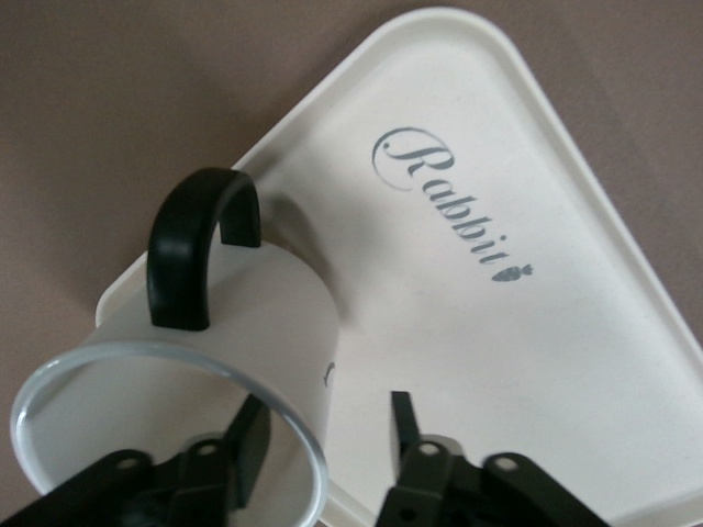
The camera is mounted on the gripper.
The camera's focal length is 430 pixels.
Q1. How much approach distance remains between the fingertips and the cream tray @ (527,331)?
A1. 39 millimetres

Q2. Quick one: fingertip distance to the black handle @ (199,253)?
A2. 90 millimetres

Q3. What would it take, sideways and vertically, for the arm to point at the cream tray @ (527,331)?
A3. Right: 92 millimetres, then up: 29 millimetres

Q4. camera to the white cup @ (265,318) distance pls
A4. 134 millimetres

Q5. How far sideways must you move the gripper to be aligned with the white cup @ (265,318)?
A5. Left: 18 millimetres

